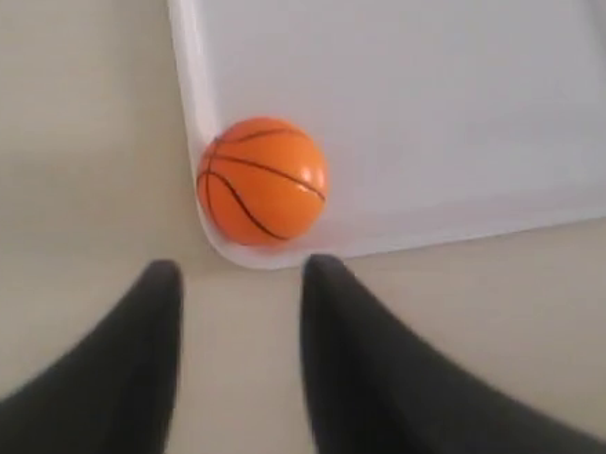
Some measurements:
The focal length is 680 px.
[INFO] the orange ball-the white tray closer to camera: the orange ball
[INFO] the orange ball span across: 0.056 m
